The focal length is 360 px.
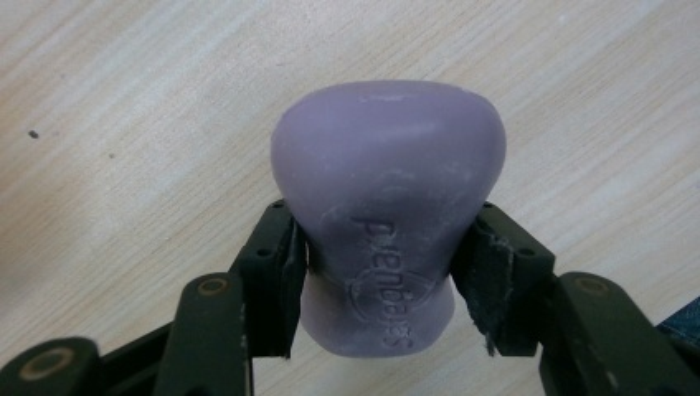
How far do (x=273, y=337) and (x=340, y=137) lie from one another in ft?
0.140

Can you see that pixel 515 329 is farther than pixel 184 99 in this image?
No

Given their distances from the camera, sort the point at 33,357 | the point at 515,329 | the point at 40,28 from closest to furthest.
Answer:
the point at 33,357 < the point at 515,329 < the point at 40,28

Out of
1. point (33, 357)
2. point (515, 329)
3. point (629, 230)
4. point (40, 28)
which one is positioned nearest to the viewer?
point (33, 357)

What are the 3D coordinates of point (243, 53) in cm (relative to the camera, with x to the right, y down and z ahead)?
(-3.6, -4.9, 12.2)

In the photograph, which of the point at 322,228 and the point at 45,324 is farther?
the point at 45,324

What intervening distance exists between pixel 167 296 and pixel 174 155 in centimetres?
5.3

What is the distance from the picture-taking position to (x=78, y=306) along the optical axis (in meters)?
0.132

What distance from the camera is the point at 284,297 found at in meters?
0.073

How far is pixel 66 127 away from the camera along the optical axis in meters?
0.121

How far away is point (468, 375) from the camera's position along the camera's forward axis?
0.150m

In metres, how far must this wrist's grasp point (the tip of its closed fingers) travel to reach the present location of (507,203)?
0.057

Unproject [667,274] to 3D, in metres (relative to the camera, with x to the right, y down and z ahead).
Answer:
(0.133, 0.032, 0.149)

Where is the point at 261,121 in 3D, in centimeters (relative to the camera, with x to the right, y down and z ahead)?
(-3.1, -2.7, 12.6)

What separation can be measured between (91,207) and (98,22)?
0.062 m

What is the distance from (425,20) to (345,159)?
3.26 inches

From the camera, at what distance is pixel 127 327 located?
0.442 ft

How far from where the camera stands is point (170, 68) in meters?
0.121

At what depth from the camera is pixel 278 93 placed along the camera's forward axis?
0.125 meters

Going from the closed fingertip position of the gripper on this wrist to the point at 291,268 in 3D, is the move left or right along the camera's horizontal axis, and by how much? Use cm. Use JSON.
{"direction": "left", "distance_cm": 2.2}

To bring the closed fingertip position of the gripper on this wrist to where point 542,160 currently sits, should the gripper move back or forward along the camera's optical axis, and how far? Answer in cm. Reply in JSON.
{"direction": "forward", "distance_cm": 2.3}

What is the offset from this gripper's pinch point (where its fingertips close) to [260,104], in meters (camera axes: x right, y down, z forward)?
(-0.041, -0.040, 0.012)

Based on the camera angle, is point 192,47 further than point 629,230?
No

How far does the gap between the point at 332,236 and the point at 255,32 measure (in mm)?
84

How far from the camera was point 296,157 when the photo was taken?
0.073 m

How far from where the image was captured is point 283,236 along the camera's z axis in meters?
0.078

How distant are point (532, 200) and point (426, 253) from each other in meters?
0.083
